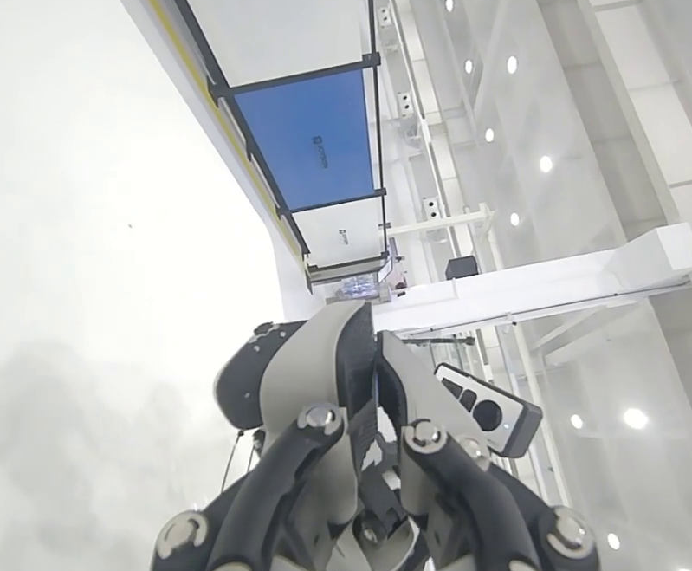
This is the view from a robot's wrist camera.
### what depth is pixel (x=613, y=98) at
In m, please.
3.4

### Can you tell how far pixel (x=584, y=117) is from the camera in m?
3.5

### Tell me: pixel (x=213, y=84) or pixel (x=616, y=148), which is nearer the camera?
pixel (x=213, y=84)

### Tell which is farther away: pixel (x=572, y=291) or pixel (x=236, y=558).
pixel (x=572, y=291)

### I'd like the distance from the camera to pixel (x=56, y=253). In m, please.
0.2

